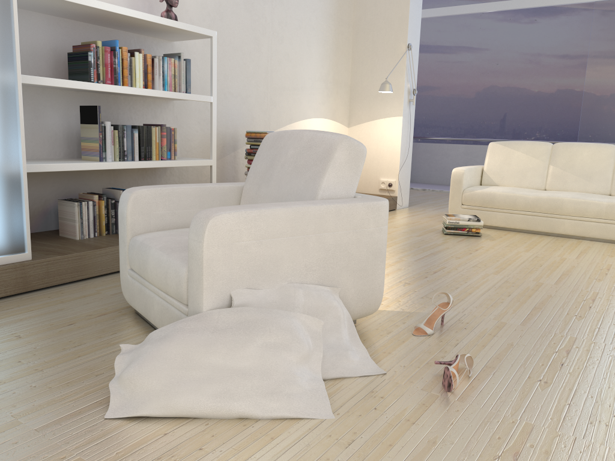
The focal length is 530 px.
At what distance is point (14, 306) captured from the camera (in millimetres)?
2490

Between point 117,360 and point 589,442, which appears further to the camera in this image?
point 117,360

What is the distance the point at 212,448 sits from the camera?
4.68 feet

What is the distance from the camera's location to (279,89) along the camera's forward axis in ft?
17.4

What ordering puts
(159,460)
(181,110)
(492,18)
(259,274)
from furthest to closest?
(492,18) → (181,110) → (259,274) → (159,460)

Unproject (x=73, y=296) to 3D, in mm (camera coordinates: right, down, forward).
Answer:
(-1168, 331, 2660)

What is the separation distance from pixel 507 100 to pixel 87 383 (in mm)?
12792

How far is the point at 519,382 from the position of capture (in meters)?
1.88

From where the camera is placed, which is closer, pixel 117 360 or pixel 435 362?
pixel 117 360

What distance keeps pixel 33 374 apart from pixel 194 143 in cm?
290

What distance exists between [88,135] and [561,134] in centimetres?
1244

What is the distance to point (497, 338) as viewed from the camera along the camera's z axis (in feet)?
7.54

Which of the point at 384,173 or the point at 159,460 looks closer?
the point at 159,460

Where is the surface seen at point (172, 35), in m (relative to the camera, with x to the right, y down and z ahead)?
(-0.98, -1.42, 3.87)

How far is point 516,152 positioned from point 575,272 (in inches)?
91.6

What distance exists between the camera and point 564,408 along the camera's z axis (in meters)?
1.71

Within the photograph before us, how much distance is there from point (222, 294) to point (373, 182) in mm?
4822

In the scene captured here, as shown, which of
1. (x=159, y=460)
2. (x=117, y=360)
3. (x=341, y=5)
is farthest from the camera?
(x=341, y=5)

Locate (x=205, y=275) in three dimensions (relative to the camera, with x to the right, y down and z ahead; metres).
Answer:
(-0.34, 0.15, 1.78)

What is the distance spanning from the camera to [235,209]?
1837mm

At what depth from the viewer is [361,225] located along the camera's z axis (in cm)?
216

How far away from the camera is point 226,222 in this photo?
5.87ft

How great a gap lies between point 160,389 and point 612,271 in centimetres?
321
